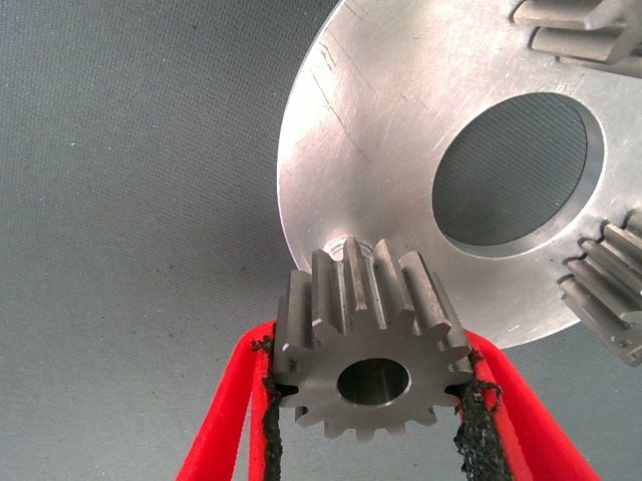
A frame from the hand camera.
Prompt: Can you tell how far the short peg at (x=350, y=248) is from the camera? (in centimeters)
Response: approximately 9 centimeters

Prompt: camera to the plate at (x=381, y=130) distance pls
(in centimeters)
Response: approximately 11 centimeters

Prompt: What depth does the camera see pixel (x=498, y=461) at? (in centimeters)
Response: approximately 7 centimeters

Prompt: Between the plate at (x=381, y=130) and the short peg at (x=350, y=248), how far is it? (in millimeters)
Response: approximately 36 millimeters

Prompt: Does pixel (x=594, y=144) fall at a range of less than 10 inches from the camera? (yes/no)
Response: yes

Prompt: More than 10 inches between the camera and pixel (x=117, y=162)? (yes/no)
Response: no

